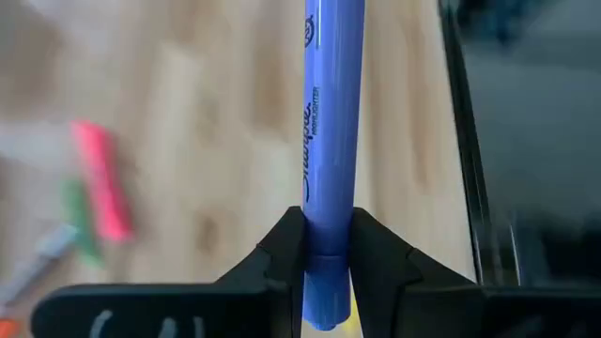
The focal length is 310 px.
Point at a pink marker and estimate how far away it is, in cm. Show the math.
Pixel: (90, 135)
Endpoints: (87, 184), (115, 177)
Size in pixels = √((115 − 87)² + (184 − 177)²) = 29 px
Actual size ≈ 2.7 cm
Depth = focal length × actual size ÷ size in pixels = 310 × 2.7 ÷ 29 = 28.9 cm
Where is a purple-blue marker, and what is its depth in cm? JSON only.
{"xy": [334, 15], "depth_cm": 7.5}
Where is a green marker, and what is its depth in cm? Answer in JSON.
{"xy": [76, 202], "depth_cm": 28.1}
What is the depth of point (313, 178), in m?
0.085
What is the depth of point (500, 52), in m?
0.339
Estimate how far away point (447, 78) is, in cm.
32.7
